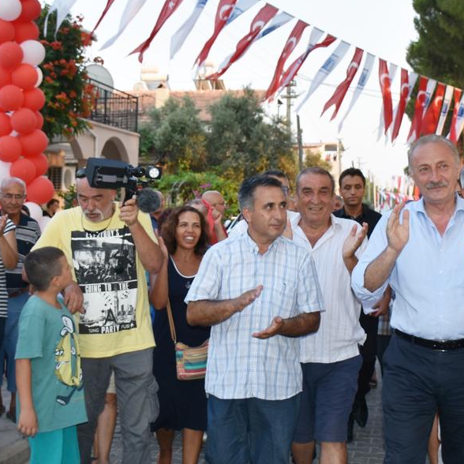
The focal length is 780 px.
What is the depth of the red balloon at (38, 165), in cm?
996.9
